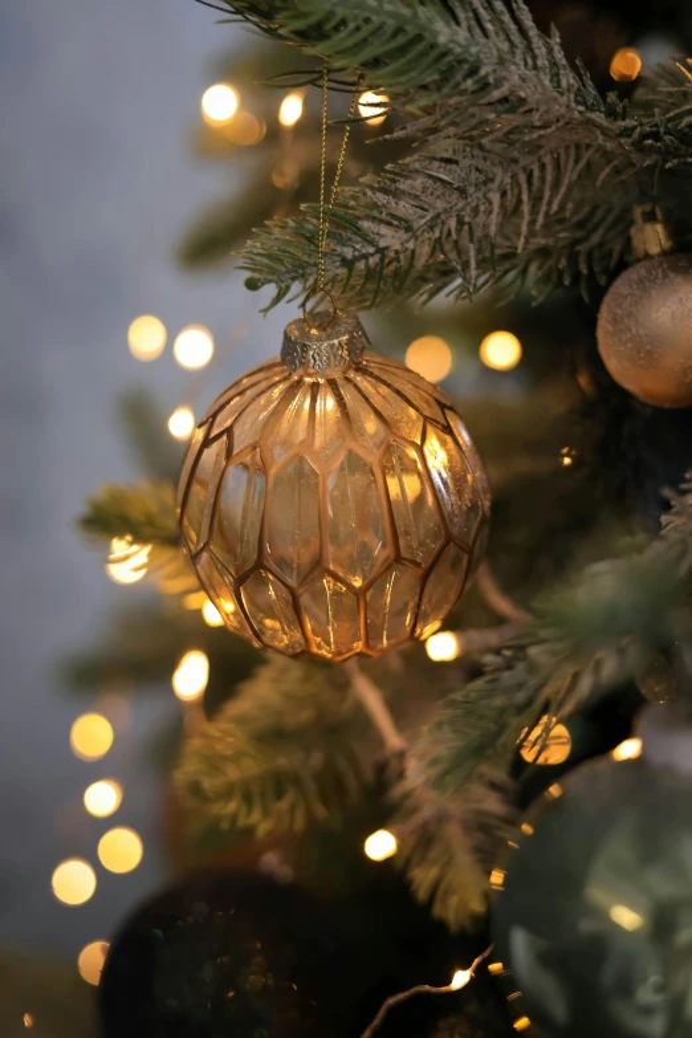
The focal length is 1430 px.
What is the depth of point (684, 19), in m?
0.398
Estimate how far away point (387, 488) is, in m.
0.346
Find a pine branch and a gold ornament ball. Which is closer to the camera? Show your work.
Pine branch: pixel (280, 752), depth ≈ 45.5 cm
Gold ornament ball: pixel (333, 500), depth ≈ 34.7 cm
Comparison: 34.7 < 45.5
Closer to the camera: gold ornament ball
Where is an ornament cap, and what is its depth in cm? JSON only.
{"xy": [324, 344], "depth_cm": 35.0}
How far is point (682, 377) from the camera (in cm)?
35.1
